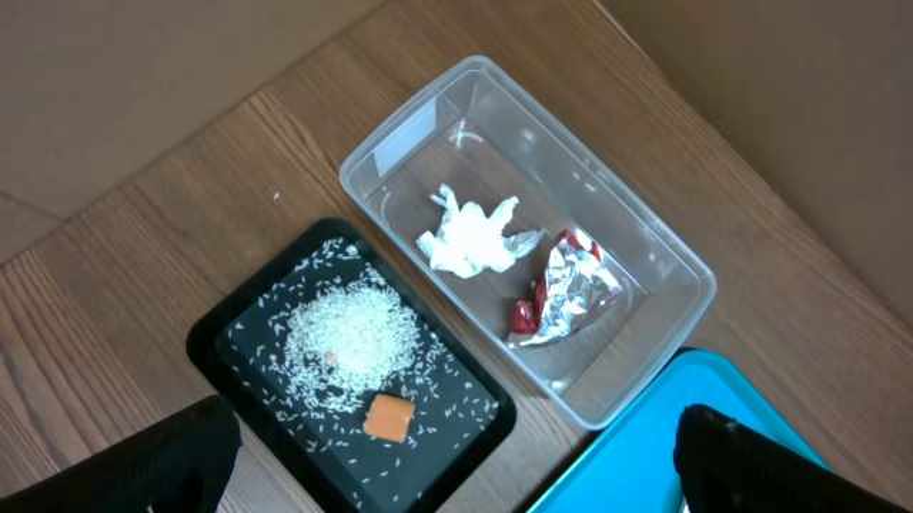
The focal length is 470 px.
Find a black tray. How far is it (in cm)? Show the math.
Position in the image: (425, 465)
Opposite edges: (275, 453), (430, 311)
Apparent size = sqrt((430 - 275)**2 + (453 - 311)**2) = 210 px
True size ~ 19.8 cm
Depth = focal length * true size / apparent size = 470 * 19.8 / 210 = 44.3 cm
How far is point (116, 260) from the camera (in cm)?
45.5
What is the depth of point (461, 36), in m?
0.549
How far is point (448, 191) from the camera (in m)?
0.466
